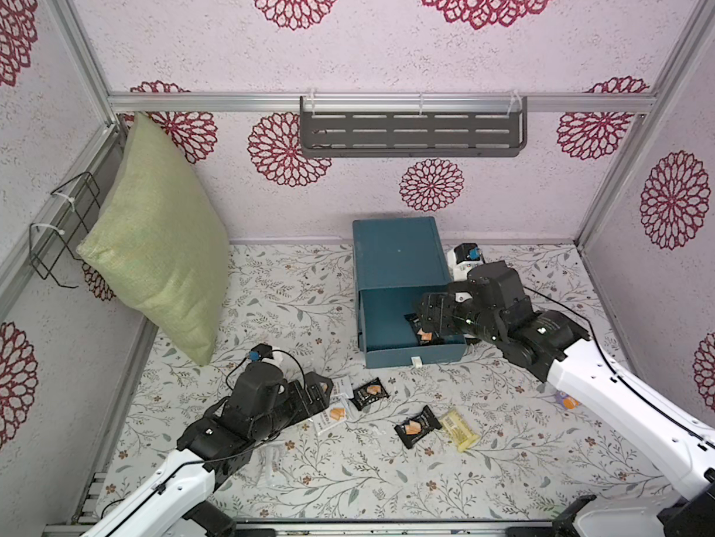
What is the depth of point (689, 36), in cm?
84.6
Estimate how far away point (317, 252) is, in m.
1.23
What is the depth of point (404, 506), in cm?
80.6
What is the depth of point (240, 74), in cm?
92.0
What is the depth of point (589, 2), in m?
0.82
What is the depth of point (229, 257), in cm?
121.1
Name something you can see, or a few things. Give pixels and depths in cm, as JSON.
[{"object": "black wire rack", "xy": [55, 247], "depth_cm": 77.0}, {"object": "green pillow", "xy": [171, 272], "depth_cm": 85.9}]
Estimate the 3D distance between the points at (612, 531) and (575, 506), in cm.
10.3
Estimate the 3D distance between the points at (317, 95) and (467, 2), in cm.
33.9
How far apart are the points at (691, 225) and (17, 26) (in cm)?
129.2
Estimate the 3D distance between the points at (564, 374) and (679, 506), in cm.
19.4
